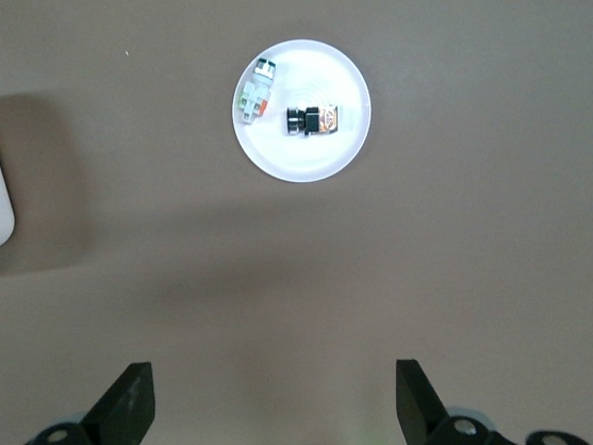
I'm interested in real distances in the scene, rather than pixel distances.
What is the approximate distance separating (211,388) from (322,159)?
1.312 feet

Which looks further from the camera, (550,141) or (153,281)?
(153,281)

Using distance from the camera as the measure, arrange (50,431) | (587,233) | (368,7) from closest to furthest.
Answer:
(50,431)
(368,7)
(587,233)

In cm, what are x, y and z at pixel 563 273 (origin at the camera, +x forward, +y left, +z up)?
(58.5, -38.5, -7.3)

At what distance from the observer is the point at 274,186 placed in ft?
1.923

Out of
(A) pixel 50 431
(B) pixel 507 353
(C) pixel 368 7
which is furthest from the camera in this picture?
(B) pixel 507 353

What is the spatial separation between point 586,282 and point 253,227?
1.598ft

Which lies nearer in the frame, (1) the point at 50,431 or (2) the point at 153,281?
(1) the point at 50,431

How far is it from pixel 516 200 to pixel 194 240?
18.23 inches

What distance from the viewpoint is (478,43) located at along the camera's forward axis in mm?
529

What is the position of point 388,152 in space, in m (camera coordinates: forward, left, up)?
(0.566, -0.126, 0.096)

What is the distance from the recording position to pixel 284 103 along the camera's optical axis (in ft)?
1.841

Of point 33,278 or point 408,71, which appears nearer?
point 408,71

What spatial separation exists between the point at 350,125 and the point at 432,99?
0.114m

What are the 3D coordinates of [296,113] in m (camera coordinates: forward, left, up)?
(0.539, 0.000, 0.143)

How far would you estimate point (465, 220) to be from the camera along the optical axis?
577 millimetres

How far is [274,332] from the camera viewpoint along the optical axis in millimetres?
631

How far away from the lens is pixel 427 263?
594mm

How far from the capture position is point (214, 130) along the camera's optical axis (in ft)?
1.886

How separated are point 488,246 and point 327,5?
397 mm

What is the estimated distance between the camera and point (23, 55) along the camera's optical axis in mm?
568

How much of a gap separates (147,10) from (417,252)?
0.499 m

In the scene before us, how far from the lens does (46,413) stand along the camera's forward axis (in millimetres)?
685
